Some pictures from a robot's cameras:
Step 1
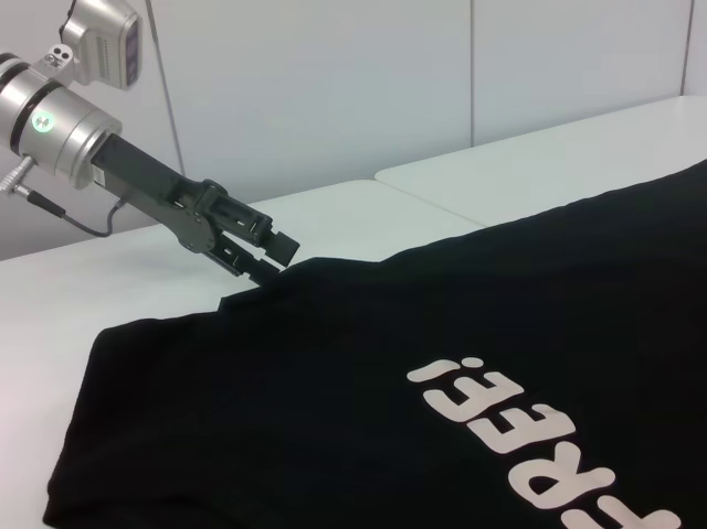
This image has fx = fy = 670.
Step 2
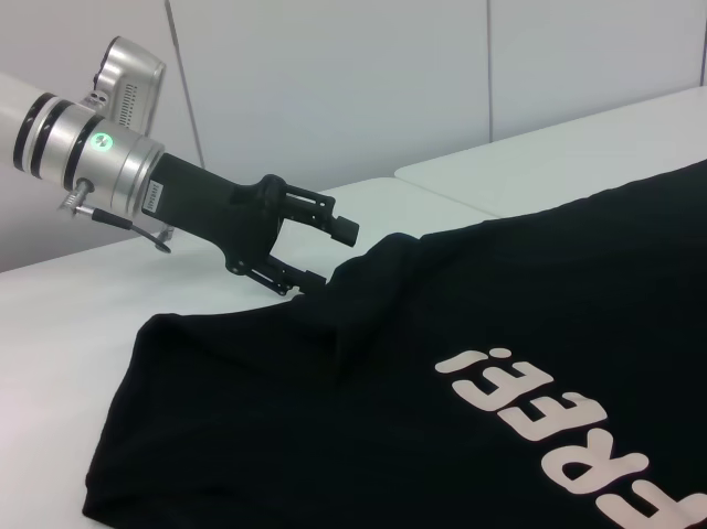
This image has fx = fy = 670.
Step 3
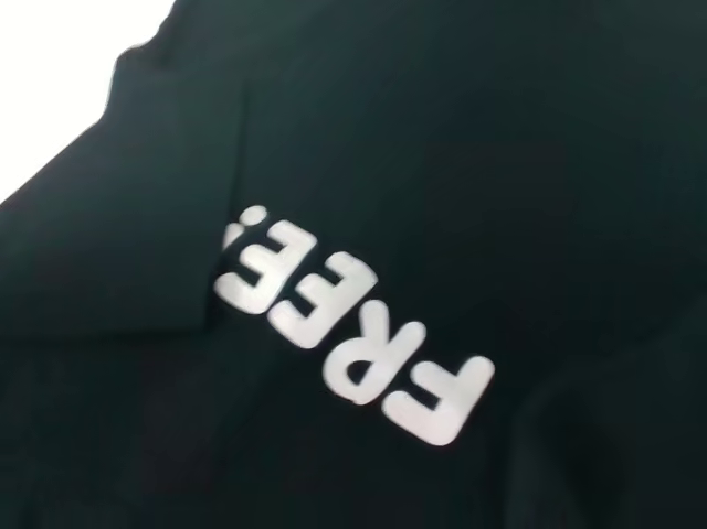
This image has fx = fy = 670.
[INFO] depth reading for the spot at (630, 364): 28.4 centimeters
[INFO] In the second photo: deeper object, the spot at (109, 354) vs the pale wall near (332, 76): the pale wall near (332, 76)
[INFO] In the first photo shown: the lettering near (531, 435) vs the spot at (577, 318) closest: the lettering near (531, 435)
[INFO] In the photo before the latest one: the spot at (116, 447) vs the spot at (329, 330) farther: the spot at (329, 330)
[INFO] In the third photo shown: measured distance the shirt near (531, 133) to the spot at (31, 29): 39.7 centimeters
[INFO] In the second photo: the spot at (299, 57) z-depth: 79.1 centimeters
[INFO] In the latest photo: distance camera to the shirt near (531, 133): 35.9 centimeters
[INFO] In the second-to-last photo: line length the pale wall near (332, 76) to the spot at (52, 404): 51.9 centimeters
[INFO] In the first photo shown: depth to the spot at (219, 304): 53.7 centimeters
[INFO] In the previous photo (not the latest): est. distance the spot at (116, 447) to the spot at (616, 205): 48.8 centimeters
